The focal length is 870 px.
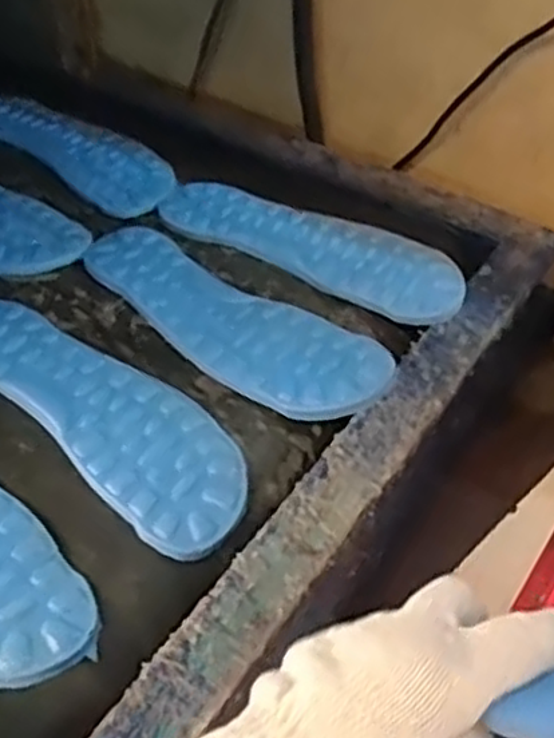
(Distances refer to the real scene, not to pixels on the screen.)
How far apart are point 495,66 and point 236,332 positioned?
0.288m

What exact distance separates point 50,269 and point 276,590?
1.082 ft

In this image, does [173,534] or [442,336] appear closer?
[173,534]

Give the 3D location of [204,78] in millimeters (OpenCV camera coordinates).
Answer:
(-69, -278, 829)

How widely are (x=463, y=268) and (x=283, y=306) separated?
0.149m

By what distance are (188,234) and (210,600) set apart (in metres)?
0.331

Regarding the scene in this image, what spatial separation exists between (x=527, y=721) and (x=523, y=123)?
1.670ft

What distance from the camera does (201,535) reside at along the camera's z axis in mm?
492

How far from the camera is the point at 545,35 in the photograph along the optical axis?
2.026 feet

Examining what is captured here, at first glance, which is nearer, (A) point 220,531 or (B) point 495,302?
(A) point 220,531

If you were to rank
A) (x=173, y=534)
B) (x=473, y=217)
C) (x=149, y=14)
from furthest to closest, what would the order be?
(x=149, y=14), (x=473, y=217), (x=173, y=534)

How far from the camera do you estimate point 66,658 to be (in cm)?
44.0

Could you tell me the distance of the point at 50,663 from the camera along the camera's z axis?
438 millimetres

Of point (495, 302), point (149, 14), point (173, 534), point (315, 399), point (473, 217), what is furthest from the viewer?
point (149, 14)

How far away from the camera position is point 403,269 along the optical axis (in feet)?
2.076

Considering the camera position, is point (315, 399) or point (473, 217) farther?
point (473, 217)

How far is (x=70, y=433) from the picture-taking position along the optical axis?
54.3cm

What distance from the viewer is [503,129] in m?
0.681

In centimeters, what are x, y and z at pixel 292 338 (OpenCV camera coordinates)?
(1.1, -2.1, 59.0)

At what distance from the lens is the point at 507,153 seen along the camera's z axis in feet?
2.272

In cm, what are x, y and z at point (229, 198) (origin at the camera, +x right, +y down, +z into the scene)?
(-3.9, -13.9, 70.9)

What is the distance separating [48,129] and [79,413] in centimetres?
37.7

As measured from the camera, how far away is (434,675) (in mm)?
274
